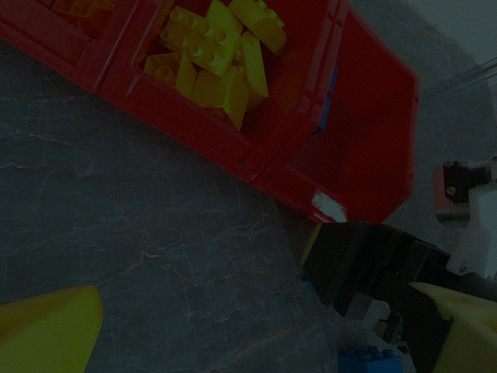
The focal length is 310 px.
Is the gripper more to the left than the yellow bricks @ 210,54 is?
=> No.
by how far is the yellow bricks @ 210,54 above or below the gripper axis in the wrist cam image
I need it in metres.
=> Jog 0.062 metres up.
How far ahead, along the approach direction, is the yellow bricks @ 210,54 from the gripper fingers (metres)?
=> 0.166 metres or so.
